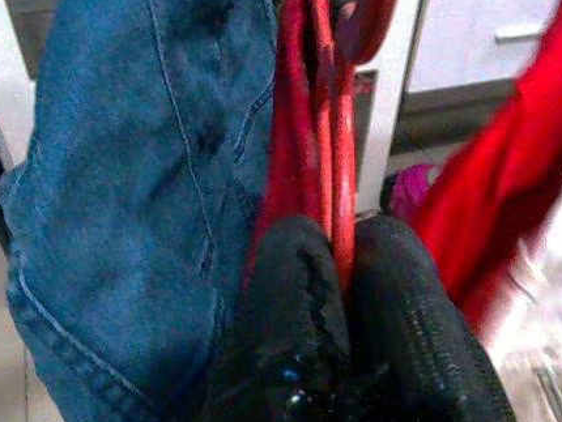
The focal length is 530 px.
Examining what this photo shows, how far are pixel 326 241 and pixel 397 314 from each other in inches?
0.64

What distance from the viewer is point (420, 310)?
6.6 cm

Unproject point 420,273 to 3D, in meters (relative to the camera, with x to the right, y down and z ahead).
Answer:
(0.019, 0.009, 0.072)

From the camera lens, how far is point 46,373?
20.5cm

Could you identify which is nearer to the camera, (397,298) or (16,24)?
(397,298)

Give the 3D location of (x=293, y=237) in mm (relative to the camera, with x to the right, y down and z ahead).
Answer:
(2, 4, 74)

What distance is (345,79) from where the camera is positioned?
8.4cm

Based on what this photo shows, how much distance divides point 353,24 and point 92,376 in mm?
177

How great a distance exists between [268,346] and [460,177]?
0.28 m

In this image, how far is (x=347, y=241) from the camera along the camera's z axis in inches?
3.19

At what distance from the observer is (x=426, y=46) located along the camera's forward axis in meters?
0.98

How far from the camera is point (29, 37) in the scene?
764 mm

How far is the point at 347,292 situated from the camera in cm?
7.8

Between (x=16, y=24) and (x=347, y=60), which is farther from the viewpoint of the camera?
(x=16, y=24)

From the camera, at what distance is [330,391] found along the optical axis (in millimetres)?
59

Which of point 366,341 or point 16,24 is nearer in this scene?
point 366,341

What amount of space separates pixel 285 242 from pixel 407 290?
0.058 feet

